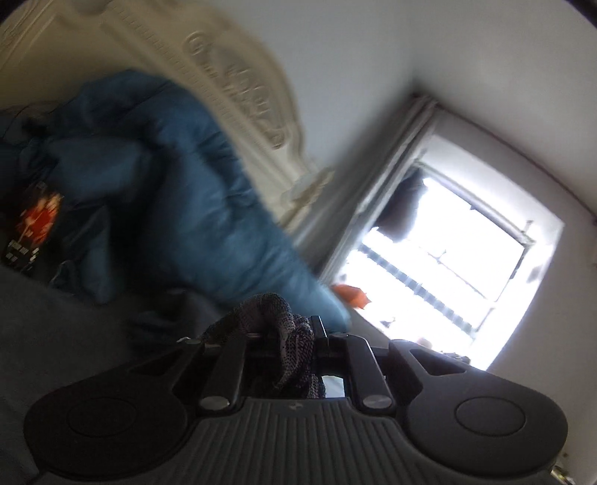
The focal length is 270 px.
<question>What distance is point column 328, row 41 from the camera at? (Unit: m) Tell me briefly.</question>
<answer>Point column 328, row 41 is at a depth of 1.16 meters.</answer>
<question>What's the camera depth reading for point column 425, row 268? (Unit: m) Tell me briefly.</question>
<answer>Point column 425, row 268 lies at roughly 2.52 meters from the camera.</answer>
<question>Depth reading at point column 458, row 47? (Unit: m) Tell me briefly.</question>
<answer>In camera coordinates, point column 458, row 47 has a depth of 1.38 meters.</answer>
